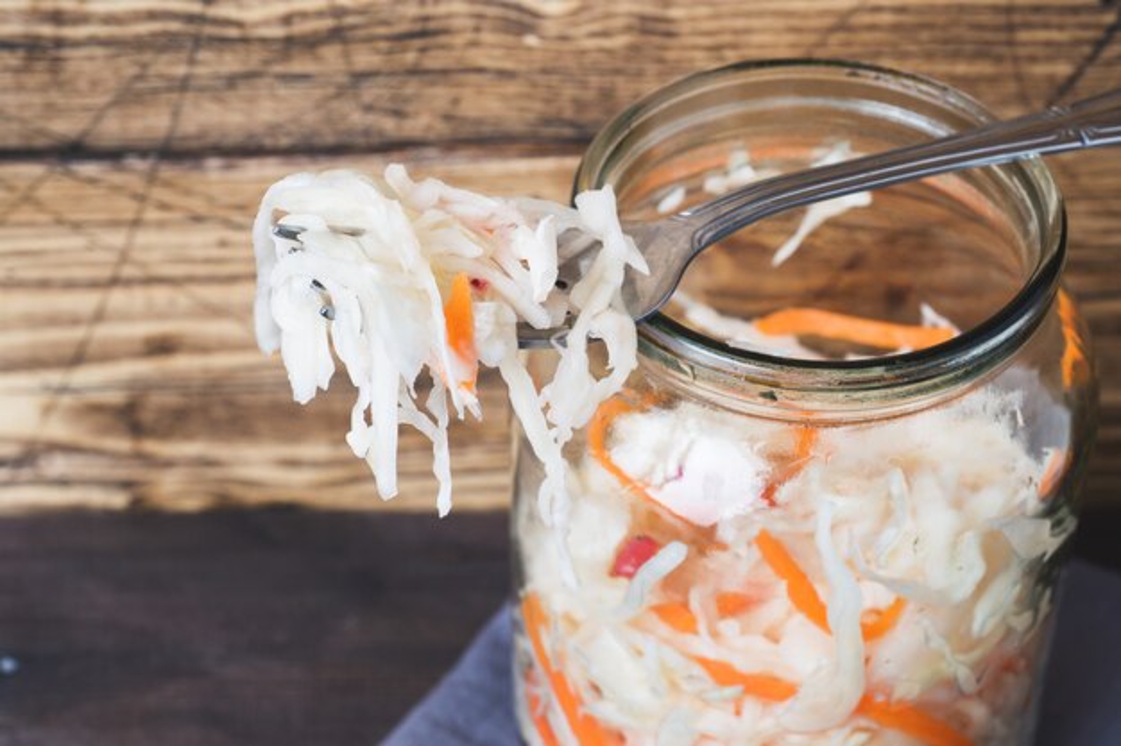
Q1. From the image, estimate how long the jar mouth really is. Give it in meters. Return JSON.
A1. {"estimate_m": 0.080}

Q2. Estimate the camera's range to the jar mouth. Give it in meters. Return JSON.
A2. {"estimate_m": 0.393}

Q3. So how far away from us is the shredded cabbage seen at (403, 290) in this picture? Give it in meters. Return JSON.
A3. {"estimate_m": 0.384}

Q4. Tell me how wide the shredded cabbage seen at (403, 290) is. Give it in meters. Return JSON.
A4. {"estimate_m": 0.064}

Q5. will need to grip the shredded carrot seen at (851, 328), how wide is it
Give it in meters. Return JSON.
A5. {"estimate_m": 0.005}

